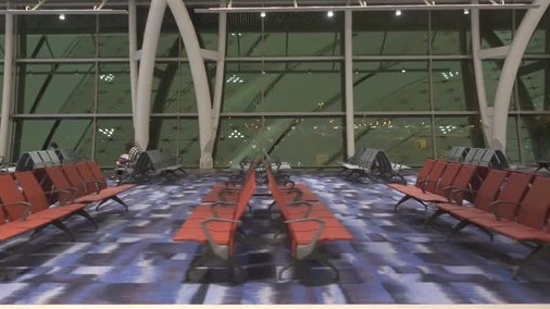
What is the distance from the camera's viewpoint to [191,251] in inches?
197

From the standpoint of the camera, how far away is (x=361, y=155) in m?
13.6

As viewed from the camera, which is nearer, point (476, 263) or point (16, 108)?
point (476, 263)

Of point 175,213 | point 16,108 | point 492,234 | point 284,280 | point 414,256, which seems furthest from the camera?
point 16,108

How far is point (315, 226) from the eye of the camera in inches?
178

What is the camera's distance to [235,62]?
16.9 metres

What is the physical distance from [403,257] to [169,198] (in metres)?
5.91

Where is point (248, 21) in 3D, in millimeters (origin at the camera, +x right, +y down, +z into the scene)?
(-1029, -5119, 17003)

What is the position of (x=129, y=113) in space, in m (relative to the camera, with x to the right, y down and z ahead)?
(-5.41, -1.52, 16.36)

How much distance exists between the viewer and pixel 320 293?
3699 mm

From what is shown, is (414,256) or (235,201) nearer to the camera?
(414,256)

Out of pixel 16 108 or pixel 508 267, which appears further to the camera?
pixel 16 108

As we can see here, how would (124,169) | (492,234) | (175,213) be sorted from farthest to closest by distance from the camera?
1. (124,169)
2. (175,213)
3. (492,234)

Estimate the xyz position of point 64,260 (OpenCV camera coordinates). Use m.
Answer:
(-2.21, 1.11, 4.62)

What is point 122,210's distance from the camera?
25.9ft

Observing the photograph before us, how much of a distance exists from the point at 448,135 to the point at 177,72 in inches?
409

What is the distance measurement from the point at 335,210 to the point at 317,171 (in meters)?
8.56

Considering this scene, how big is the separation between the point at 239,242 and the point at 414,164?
1263cm

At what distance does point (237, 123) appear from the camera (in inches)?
662

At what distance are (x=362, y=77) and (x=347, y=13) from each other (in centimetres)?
242

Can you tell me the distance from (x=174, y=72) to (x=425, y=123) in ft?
31.5

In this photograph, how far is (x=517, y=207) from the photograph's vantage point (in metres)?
4.93

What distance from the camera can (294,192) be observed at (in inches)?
265
